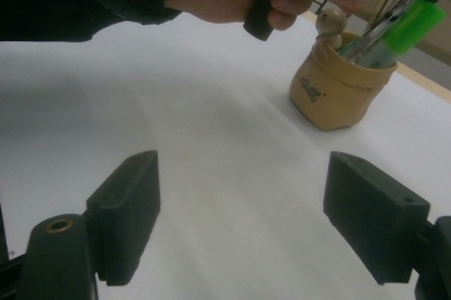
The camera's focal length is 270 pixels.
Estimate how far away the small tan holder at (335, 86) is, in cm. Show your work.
Actual span: about 7.6 cm
Edge pixels: (304, 60), (369, 103)
Span in the image = sqrt((369 - 304)^2 + (103 - 60)^2) = 78 px
Depth = focal length * actual span / span in the image = 270 * 7.6 / 78 = 26.3 cm
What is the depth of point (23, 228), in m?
0.173
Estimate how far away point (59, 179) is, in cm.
20.1
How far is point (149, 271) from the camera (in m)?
0.167
